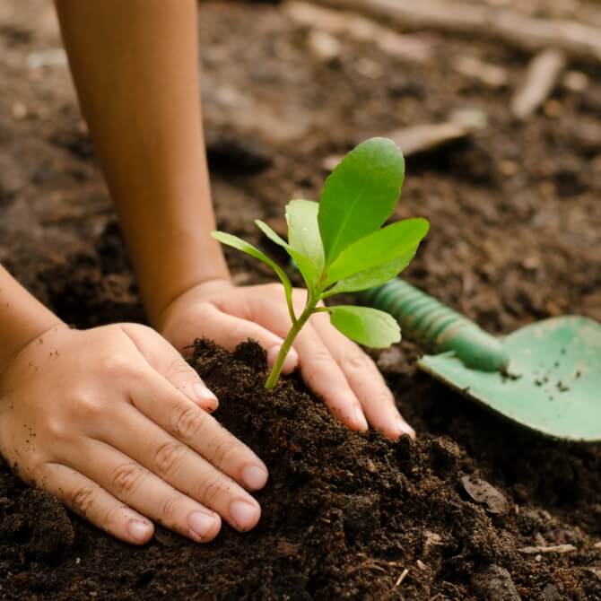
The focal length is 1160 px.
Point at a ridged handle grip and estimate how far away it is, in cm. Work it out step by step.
Location: (438, 325)
Opposite edges: (370, 289), (508, 364)
Apparent size = sqrt((508 - 370)^2 + (364 - 289)^2) = 157 px
Physical size ≈ 8.8 cm
Depth = focal length * physical size / apparent size = 1160 * 8.8 / 157 = 65.0 cm
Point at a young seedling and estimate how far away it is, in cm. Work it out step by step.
Location: (344, 244)
Opposite edges: (271, 387), (386, 140)
Apparent size = sqrt((386 - 271)^2 + (387 - 140)^2) = 272 px
Physical size ≈ 11.3 cm
Depth = focal length * physical size / apparent size = 1160 * 11.3 / 272 = 48.2 cm
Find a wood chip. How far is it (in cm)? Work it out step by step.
Location: (415, 140)
Opposite edges: (322, 161), (467, 127)
Apparent size = sqrt((467 - 322)^2 + (161 - 127)^2) = 149 px
Physical size ≈ 11.9 cm
Depth = focal length * physical size / apparent size = 1160 * 11.9 / 149 = 92.6 cm
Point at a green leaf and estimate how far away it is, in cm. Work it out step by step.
Location: (360, 195)
Opposite edges: (326, 264), (391, 140)
Apparent size = sqrt((391 - 326)^2 + (264 - 140)^2) = 140 px
Physical size ≈ 5.8 cm
Depth = focal length * physical size / apparent size = 1160 * 5.8 / 140 = 48.1 cm
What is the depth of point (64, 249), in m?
0.74
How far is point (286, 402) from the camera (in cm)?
54.2
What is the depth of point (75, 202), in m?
0.81
